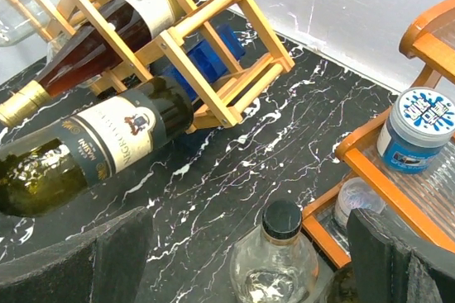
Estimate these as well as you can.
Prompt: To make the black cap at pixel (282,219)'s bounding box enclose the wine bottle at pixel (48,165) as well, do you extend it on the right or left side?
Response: left

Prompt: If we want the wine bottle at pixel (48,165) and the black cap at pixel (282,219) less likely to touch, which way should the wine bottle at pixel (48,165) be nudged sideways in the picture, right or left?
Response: left

